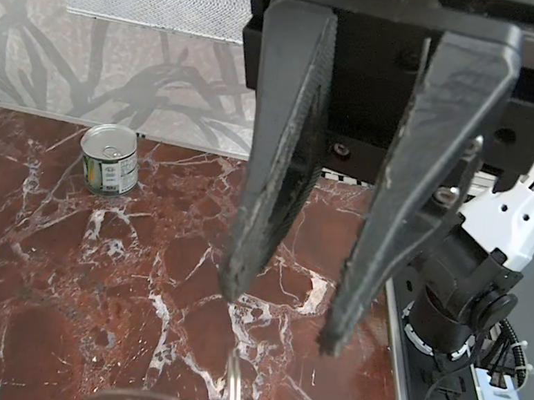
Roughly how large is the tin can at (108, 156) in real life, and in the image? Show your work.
Actual size ≈ 9.1 cm
Opposite edges: (107, 124), (111, 194)
Apparent size = √((111 - 107)² + (194 - 124)²) = 70 px
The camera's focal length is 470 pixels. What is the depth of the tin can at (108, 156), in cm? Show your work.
Distance = focal length × actual size / apparent size = 470 × 9.1 / 70 = 61.1 cm
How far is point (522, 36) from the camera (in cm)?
12.5
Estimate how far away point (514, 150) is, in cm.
15.6
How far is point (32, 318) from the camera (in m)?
0.490
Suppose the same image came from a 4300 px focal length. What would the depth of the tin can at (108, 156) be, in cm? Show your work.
Distance = focal length × actual size / apparent size = 4300 × 9.1 / 70 = 559.0 cm
